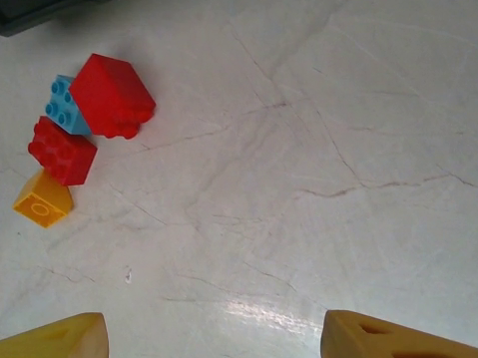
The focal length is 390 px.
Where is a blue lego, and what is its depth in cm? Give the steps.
Location: (62, 110)
Edges: (54, 82), (72, 134)
Size in the image = sqrt((72 - 54)**2 + (134 - 82)**2) = 55 px
True size ~ 3.9 cm
Distance from the camera = focal length * true size / size in the image = 390 * 3.9 / 55 = 27.7 cm
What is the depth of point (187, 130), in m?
0.238
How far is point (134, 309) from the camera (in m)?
0.275
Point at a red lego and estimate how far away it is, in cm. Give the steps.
Location: (110, 95)
Edges: (88, 61), (134, 134)
Size in the image = sqrt((134 - 88)**2 + (134 - 61)**2) = 86 px
True size ~ 5.2 cm
Distance from the camera = focal length * true size / size in the image = 390 * 5.2 / 86 = 23.6 cm
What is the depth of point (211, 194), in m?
0.232
